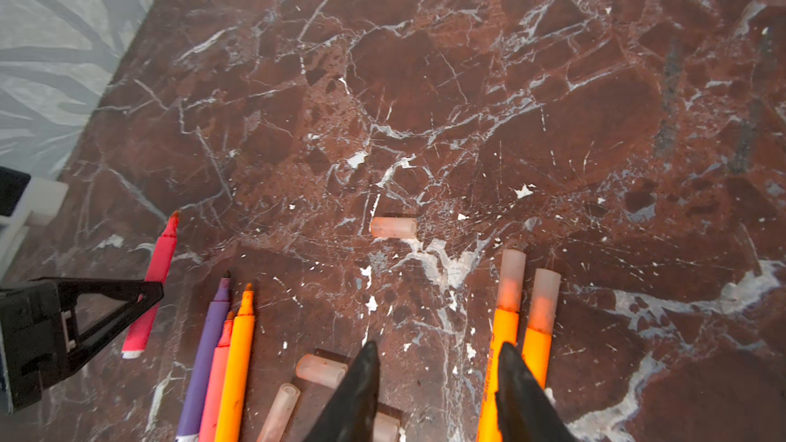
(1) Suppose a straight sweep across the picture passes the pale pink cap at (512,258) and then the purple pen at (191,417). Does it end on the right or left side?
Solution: left
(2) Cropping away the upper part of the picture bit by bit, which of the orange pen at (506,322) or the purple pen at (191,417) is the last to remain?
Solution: the purple pen
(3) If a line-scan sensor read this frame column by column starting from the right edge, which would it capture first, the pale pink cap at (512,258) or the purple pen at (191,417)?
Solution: the pale pink cap
